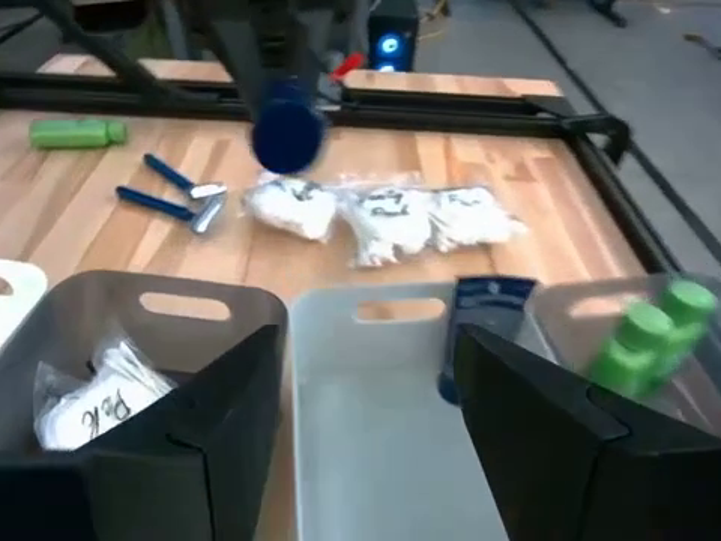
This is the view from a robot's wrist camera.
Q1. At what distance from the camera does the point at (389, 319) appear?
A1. approx. 32.1 cm

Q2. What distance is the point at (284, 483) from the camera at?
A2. approx. 28.3 cm

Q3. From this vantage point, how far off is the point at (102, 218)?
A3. approx. 44.3 cm

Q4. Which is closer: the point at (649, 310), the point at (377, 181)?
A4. the point at (649, 310)

